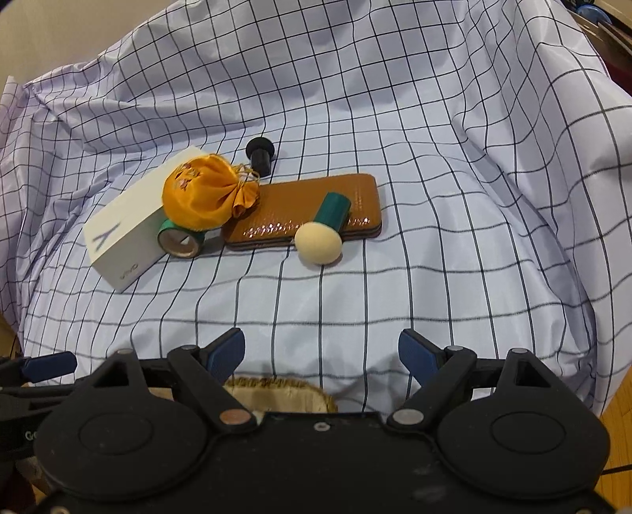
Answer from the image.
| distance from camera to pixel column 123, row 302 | 25.9 centimetres. |
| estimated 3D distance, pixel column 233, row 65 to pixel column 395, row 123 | 26.1 centimetres. |
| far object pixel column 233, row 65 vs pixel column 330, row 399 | Pixel column 233, row 65. |
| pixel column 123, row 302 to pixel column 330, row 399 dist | 23.5 centimetres. |
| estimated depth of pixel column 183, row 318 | 22.4 centimetres. |
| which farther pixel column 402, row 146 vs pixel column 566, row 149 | Pixel column 402, row 146. |
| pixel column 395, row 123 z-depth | 37.4 centimetres. |
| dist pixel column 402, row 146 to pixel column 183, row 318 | 30.7 centimetres. |
